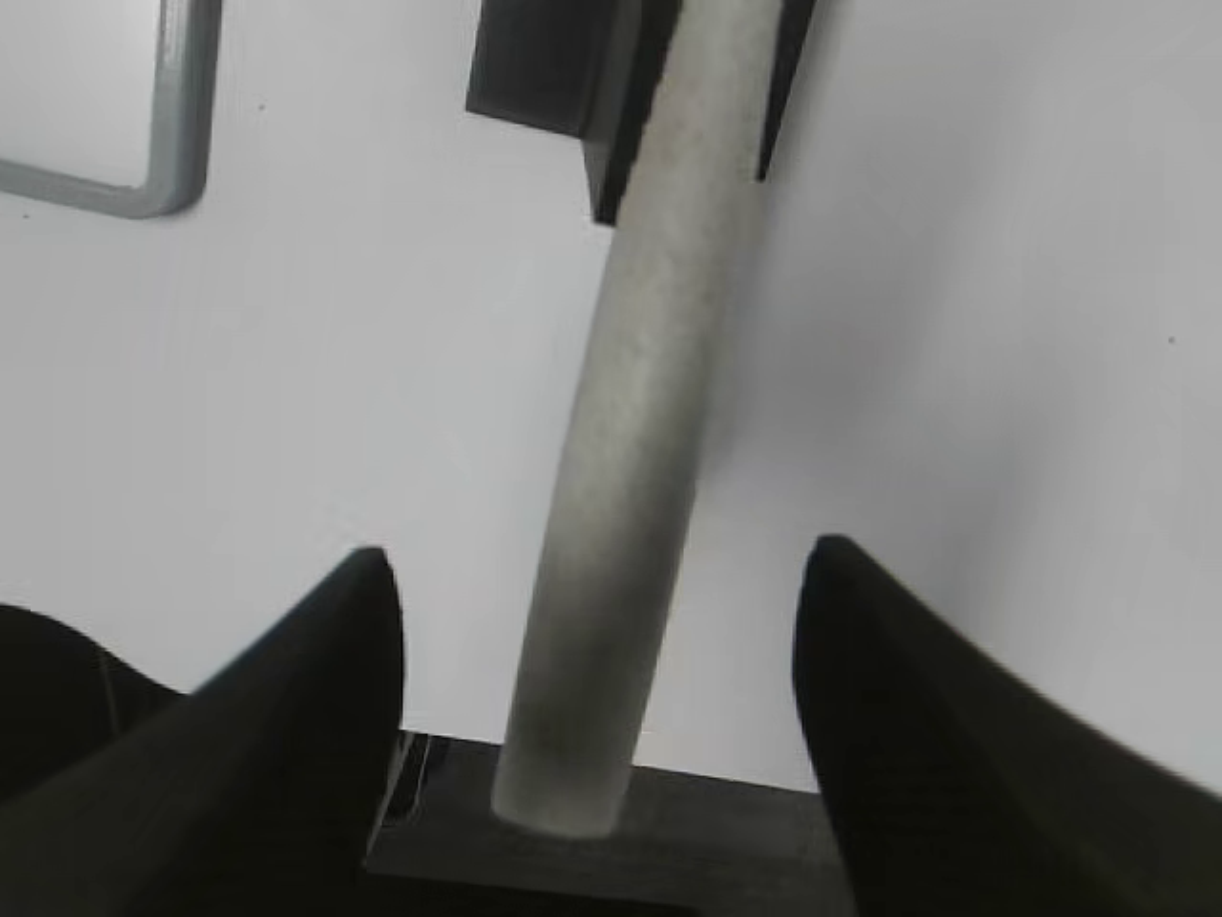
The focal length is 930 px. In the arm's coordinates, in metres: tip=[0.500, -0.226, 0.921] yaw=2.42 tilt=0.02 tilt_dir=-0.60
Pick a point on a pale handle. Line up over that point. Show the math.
Pale handle: pixel (640, 423)
Where the gripper would land: (605, 620)
Offset right in the image: about 0.004 m
Offset up in the image: about 0.027 m
Image right, in the arm's axes = (cos(yaw), sin(yaw)) = (cos(2.42), sin(2.42)) = (-0.751, 0.661)
Image up, in the arm's axes = (-sin(yaw), cos(yaw)) = (-0.661, -0.751)
Move = offset right * image right + offset up * image up = 0.004 * (-0.751, 0.661) + 0.027 * (-0.661, -0.751) = (-0.021, -0.018) m
New position = tip + move = (0.500, -0.226) + (-0.021, -0.018) = (0.479, -0.244) m
Length of the move = sqrt((-0.021)^2 + (-0.018)^2) = 0.028 m
Lined up before the move (within 0.02 m)? 0.028 >= 0.02, so no
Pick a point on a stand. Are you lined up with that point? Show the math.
Stand: pixel (556, 58)
Where the gripper would land: (605, 620)
Offset right in the image: about -0.012 m
Offset up in the image: about 0.060 m
Image right, in the arm's axes = (cos(yaw), sin(yaw)) = (cos(2.42), sin(2.42)) = (-0.751, 0.661)
Image up, in the arm's axes = (-sin(yaw), cos(yaw)) = (-0.661, -0.751)
Move = offset right * image right + offset up * image up = -0.012 * (-0.751, 0.661) + 0.060 * (-0.661, -0.751) = (-0.031, -0.053) m
New position = tip + move = (0.500, -0.226) + (-0.031, -0.053) = (0.469, -0.279) m
Length of the move = sqrt((-0.031)^2 + (-0.053)^2) = 0.061 m
Lined up (within 0.02 m)? 0.061 >= 0.02, so no
